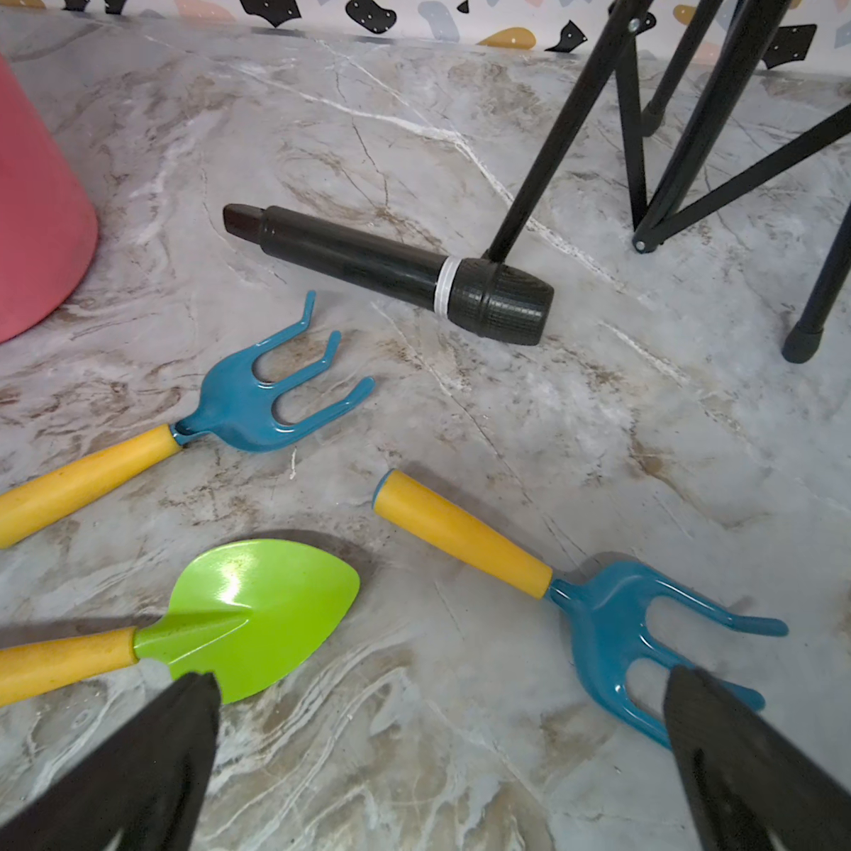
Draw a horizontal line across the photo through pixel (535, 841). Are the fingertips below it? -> no
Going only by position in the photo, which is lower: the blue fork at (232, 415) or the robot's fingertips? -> the robot's fingertips
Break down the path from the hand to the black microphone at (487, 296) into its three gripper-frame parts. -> right by 0.022 metres, up by 0.023 metres, forward by 0.226 metres
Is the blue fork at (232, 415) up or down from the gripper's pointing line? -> down
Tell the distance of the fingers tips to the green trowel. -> approximately 0.189 metres
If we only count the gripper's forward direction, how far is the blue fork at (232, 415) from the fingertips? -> approximately 0.196 metres
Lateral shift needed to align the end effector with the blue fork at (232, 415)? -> left by 0.132 metres
